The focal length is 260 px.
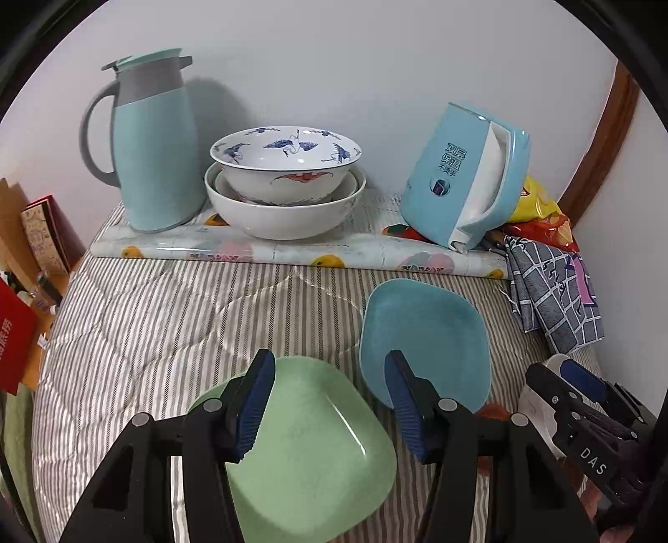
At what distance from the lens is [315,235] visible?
30.8 centimetres

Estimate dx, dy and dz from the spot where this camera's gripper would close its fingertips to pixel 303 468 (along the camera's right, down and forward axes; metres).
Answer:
(-0.020, 0.104, 0.036)

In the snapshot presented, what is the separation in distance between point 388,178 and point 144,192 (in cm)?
38.4

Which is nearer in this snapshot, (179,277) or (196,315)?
(196,315)

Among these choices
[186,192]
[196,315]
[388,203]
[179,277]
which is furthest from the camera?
[388,203]

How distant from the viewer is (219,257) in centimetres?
26.8

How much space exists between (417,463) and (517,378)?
0.570 ft

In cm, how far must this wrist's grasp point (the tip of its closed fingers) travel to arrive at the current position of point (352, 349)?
11.7

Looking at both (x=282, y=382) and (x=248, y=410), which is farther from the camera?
(x=282, y=382)

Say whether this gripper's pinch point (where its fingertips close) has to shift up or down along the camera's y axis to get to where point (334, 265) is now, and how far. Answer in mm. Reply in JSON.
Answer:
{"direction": "up", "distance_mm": 63}

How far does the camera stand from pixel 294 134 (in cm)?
32.6

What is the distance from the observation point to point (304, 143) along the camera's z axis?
13.04 inches

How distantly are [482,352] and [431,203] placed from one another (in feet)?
0.66

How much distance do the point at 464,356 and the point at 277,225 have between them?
240 millimetres

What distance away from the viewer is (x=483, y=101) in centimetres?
28.7

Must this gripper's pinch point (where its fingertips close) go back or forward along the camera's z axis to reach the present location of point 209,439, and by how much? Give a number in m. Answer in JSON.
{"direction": "back", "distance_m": 0.071}

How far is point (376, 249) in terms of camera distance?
294mm

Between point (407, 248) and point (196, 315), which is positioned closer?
point (196, 315)

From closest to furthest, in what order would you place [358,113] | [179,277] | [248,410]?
[248,410] < [179,277] < [358,113]

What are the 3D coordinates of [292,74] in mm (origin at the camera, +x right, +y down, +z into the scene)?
(-54, -305, 264)

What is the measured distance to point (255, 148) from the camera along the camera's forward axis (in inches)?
12.32

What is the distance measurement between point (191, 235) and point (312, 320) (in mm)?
179

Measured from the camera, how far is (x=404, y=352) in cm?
24.6

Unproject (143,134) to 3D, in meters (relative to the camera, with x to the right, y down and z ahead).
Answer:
(-0.207, -0.174, 0.189)

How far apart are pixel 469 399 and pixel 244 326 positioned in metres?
0.23

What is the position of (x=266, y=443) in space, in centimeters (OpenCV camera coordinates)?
(-5.0, 12.1, 17.3)

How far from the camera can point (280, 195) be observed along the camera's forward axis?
0.784ft
